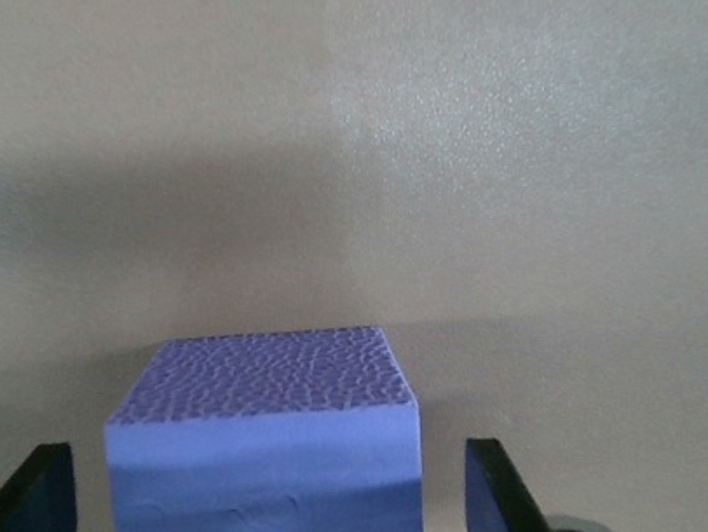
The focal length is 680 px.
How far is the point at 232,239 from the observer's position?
184 mm

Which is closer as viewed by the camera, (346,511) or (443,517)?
(346,511)

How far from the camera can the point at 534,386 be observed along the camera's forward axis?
197mm

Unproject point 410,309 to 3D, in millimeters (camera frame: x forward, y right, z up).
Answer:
(191, 16, -12)

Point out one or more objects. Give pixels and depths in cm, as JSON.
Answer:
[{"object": "purple block", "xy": [265, 487], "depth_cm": 13.5}]

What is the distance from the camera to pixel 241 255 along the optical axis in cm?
18.5

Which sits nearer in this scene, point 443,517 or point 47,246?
point 47,246

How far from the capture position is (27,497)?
0.126 m

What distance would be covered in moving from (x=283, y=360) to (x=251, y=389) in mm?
20

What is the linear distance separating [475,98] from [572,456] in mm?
106

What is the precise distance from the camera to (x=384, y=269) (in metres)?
0.189

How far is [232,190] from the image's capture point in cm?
18.2

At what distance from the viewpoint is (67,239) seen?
181 mm

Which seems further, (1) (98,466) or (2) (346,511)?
(1) (98,466)

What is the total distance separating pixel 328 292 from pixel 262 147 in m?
0.044

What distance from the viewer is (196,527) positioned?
0.134m

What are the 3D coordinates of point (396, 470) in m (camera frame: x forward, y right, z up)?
(0.137, 0.008, -0.040)
